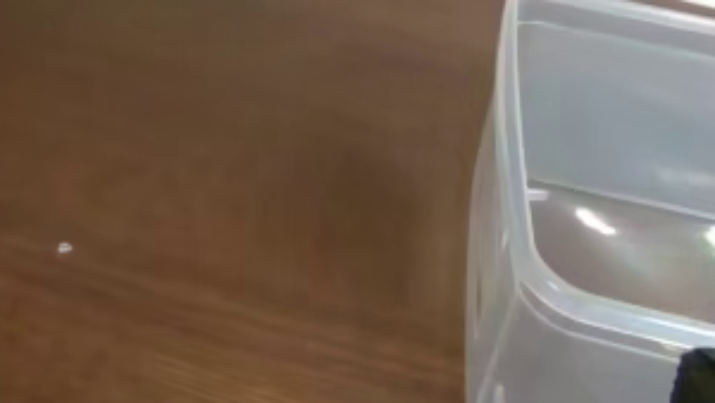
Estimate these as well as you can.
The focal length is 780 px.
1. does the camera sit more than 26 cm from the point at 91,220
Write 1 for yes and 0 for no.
1
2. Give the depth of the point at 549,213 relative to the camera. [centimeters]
around 38.1 cm
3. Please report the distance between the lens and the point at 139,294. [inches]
around 12.0 in
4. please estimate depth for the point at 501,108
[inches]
around 11.3 in
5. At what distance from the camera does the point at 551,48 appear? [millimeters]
around 380 mm
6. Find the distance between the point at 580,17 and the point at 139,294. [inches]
around 9.5 in
